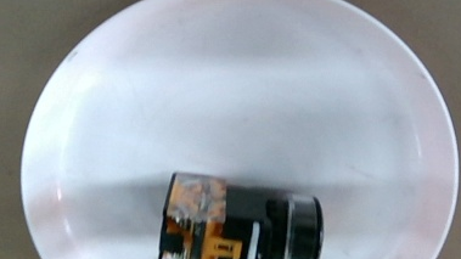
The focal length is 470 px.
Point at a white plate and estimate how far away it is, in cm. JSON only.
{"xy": [246, 82], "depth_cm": 20.2}
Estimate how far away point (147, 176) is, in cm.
21.4
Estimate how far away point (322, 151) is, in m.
0.214
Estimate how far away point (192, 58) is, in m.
0.197
